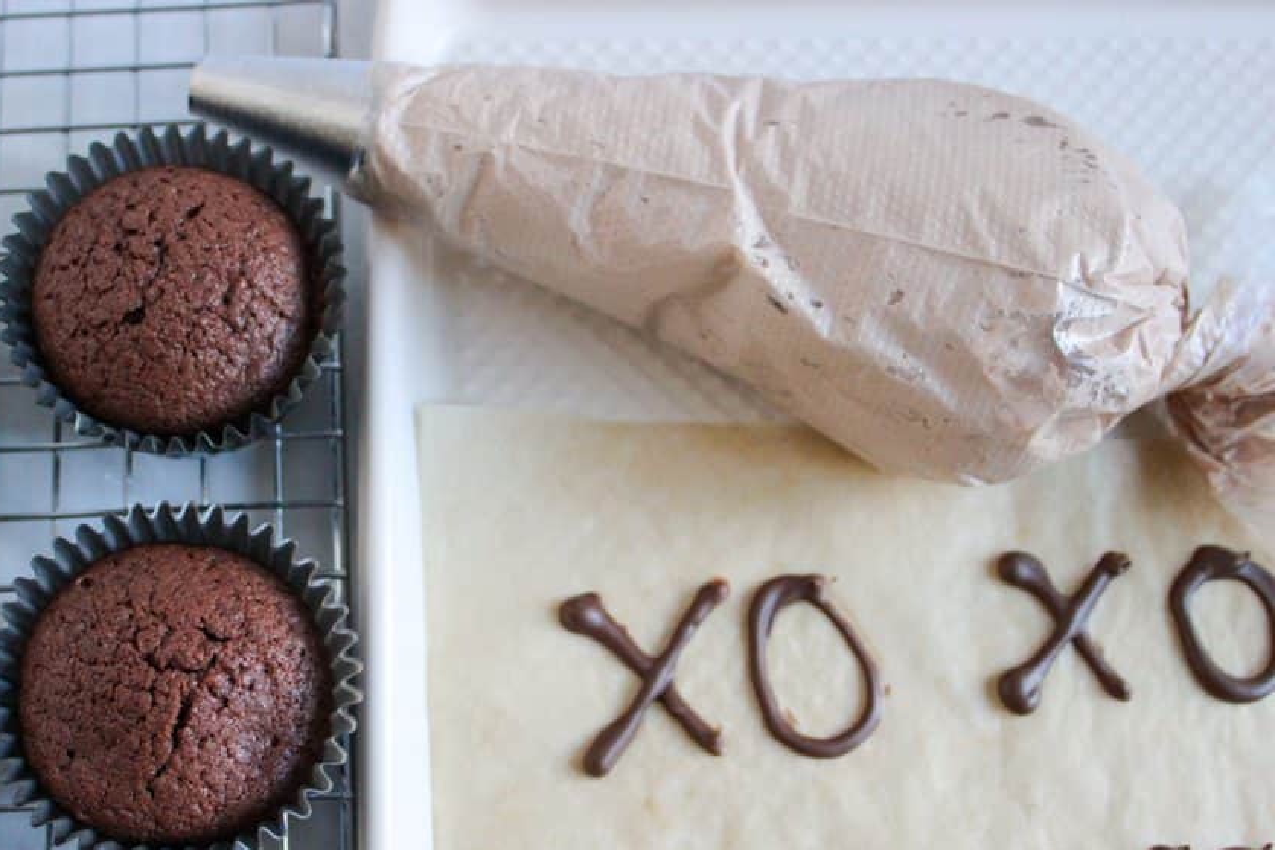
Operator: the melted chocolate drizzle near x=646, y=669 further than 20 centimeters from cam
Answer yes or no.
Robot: yes
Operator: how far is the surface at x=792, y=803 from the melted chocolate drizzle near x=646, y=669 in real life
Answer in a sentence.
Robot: The vector from the melted chocolate drizzle near x=646, y=669 to the surface at x=792, y=803 has a length of 3.8 centimeters.
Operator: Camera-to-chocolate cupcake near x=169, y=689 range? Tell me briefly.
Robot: The depth of the chocolate cupcake near x=169, y=689 is 32.7 centimeters.
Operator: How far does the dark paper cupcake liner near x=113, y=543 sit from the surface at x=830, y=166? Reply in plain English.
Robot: Straight-line distance, the surface at x=830, y=166 to the dark paper cupcake liner near x=113, y=543: 14.9 centimeters.
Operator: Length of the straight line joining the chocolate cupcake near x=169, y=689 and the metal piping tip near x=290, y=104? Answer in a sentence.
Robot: The distance from the chocolate cupcake near x=169, y=689 to the metal piping tip near x=290, y=104 is 11.4 centimeters.
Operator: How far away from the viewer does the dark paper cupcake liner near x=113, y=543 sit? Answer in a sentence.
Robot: Seen from the camera, the dark paper cupcake liner near x=113, y=543 lies at a depth of 35.2 centimeters.
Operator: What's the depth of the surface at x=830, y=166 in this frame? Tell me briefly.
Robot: The surface at x=830, y=166 is at a depth of 34.4 centimeters.
